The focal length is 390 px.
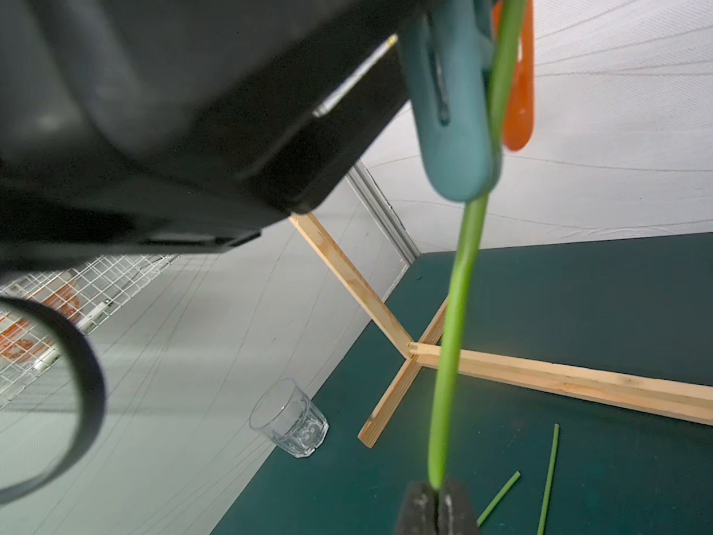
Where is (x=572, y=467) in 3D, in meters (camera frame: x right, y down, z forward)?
(0.207, 0.180, 0.331)

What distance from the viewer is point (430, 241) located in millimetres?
862

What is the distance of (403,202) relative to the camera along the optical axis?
33.44 inches

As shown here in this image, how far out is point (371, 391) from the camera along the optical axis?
0.617 m

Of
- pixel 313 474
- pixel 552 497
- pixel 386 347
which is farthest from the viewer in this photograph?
pixel 386 347

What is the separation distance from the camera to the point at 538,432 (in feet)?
1.246

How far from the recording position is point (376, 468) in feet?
1.605

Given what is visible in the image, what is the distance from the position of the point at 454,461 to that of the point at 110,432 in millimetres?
499

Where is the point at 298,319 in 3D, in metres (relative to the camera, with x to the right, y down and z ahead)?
(-0.102, 0.093, 0.756)

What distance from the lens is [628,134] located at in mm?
455

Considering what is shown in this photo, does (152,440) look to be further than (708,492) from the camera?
Yes

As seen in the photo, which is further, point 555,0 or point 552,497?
point 555,0

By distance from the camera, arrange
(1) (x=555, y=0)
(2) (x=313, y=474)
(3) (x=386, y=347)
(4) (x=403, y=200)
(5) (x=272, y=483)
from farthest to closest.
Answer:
(4) (x=403, y=200)
(3) (x=386, y=347)
(5) (x=272, y=483)
(2) (x=313, y=474)
(1) (x=555, y=0)

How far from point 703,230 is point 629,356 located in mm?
219

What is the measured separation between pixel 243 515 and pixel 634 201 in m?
0.710

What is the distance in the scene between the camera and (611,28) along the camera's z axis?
0.408 meters

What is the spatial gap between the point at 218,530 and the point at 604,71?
2.605 feet

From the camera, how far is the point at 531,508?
32.9cm

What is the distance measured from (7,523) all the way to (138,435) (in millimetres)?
155

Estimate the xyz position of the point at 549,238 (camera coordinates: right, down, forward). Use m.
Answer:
(0.343, -0.048, 0.637)

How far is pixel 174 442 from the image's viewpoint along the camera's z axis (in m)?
0.649

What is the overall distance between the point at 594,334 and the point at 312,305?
1.666ft

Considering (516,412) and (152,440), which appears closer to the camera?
(516,412)
